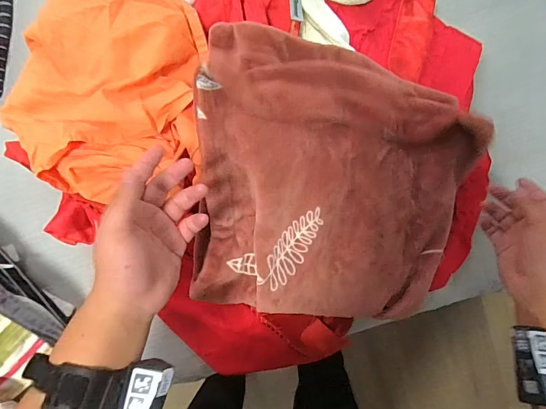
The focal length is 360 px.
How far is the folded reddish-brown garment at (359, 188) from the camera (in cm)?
50.9
